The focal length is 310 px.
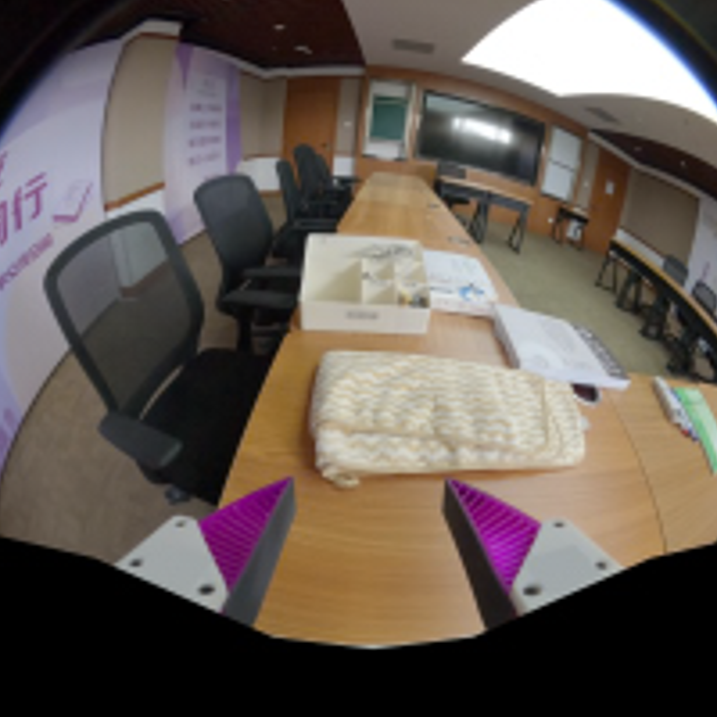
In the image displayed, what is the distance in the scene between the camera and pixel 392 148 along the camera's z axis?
4.427m

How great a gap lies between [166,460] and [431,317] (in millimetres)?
538

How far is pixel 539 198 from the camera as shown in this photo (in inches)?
180.52

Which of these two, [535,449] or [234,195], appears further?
[234,195]

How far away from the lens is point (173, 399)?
772 mm

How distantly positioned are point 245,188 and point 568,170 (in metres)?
5.995

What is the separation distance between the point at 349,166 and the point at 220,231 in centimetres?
468.1

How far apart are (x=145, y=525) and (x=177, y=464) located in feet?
1.808

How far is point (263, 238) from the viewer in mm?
1328

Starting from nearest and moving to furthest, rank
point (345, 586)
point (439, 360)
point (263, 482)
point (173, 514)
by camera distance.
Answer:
1. point (345, 586)
2. point (263, 482)
3. point (439, 360)
4. point (173, 514)

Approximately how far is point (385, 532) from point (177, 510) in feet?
3.263

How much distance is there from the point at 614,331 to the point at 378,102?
4.825 metres

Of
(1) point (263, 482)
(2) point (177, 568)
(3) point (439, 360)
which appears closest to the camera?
(2) point (177, 568)

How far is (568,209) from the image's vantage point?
4.425m

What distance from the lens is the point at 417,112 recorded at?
3.915m

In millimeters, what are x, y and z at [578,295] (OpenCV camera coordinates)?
(2438, -717, 2808)

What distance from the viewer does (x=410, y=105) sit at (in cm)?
384.6

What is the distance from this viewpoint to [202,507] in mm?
919

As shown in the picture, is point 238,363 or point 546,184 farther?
point 546,184

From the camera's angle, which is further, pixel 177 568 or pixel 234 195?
pixel 234 195

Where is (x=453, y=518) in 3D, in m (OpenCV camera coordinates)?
(0.042, 0.071, 0.123)

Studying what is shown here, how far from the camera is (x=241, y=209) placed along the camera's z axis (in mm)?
1173

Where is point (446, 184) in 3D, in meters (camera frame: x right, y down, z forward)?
(1.028, -2.097, 3.248)
